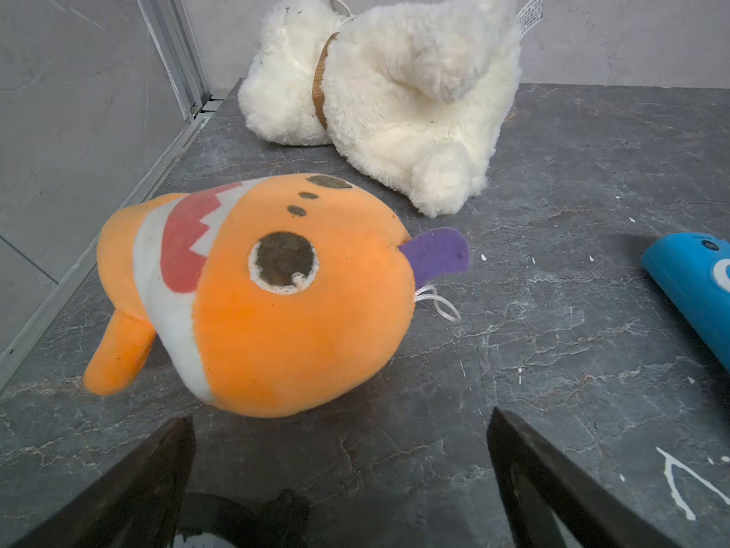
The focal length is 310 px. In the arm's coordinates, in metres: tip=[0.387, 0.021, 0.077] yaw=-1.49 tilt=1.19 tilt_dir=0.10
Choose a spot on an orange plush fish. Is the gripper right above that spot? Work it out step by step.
Orange plush fish: at (274, 304)
Where the gripper would land: (347, 472)
Gap right in the picture ≈ -0.021 m
Gap up in the picture ≈ 0.030 m
Picture right, in the arm's axes = (cos(yaw), sin(yaw)) = (cos(-1.49), sin(-1.49)) = (0.081, -0.997)
Picture up, in the arm's axes = (-sin(yaw), cos(yaw)) = (0.997, 0.081)
Move = gap right × picture right + gap up × picture up = -0.021 × (0.081, -0.997) + 0.030 × (0.997, 0.081) = (0.028, 0.023) m
Target = tip + move = (0.387, 0.021) + (0.028, 0.023) = (0.415, 0.044) m
Length of the move = √(0.028² + 0.023²) = 0.036 m
Lined up (within 0.02 m)? 0.036 ≥ 0.02, so no
